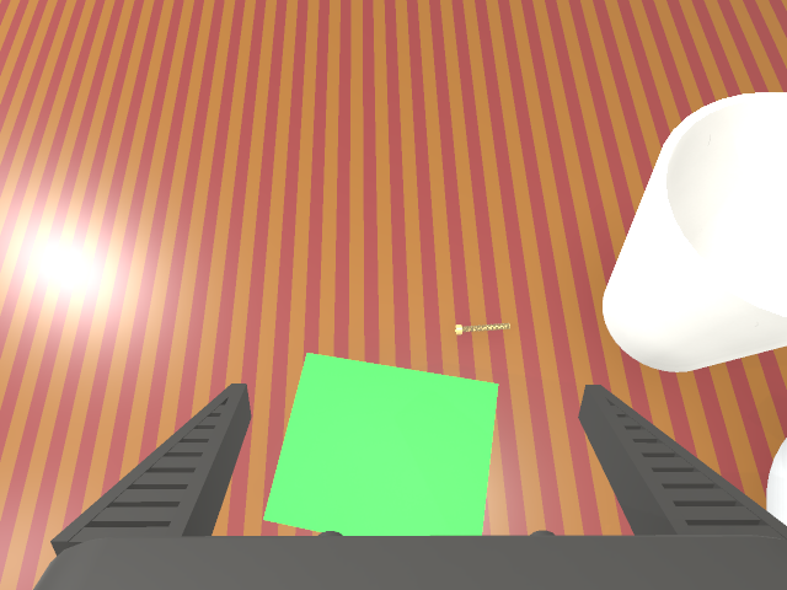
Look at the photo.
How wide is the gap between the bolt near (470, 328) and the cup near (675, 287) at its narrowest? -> 4 cm.
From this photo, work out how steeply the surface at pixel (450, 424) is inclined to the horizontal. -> 0 degrees.
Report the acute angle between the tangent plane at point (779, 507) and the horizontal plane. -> 75 degrees.
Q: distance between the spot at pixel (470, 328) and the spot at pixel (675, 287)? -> 9 cm.
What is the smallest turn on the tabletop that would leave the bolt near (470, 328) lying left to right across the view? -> 3 degrees.
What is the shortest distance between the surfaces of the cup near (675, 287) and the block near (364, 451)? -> 6 cm.
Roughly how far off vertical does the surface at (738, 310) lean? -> 7 degrees.
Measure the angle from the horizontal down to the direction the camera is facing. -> 66 degrees.
